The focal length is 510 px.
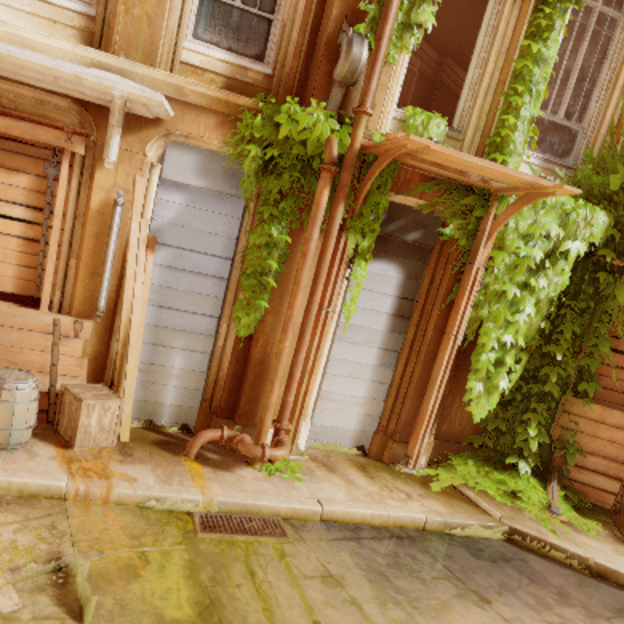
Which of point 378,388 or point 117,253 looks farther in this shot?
point 378,388

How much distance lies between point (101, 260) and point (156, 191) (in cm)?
114

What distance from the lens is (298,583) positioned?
15.7ft

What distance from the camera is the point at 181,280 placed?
6884 millimetres

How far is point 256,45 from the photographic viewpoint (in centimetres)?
698

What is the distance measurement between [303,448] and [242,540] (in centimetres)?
275

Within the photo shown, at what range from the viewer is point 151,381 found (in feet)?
22.8

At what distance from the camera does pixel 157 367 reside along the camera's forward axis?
696 cm

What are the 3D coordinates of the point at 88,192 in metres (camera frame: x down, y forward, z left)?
(-1.46, 6.07, 2.76)

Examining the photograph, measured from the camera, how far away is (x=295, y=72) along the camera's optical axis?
267 inches

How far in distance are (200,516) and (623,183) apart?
798 cm

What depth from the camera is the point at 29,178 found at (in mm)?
5914

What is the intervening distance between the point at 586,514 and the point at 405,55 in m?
7.31

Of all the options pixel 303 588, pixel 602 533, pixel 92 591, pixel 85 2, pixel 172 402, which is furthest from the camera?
pixel 602 533

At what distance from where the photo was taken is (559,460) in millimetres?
9002

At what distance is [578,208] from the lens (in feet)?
27.5

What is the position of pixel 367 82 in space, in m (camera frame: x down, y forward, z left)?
(-2.72, 6.55, -0.59)

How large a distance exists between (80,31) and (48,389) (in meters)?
4.36

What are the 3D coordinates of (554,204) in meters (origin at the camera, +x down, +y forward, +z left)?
(-1.53, 8.29, -3.45)

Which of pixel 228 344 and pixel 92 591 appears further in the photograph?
pixel 228 344

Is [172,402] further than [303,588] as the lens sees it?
Yes

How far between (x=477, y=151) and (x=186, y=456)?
5.96 m

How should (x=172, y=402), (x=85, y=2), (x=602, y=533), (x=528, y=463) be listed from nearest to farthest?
(x=85, y=2)
(x=172, y=402)
(x=602, y=533)
(x=528, y=463)
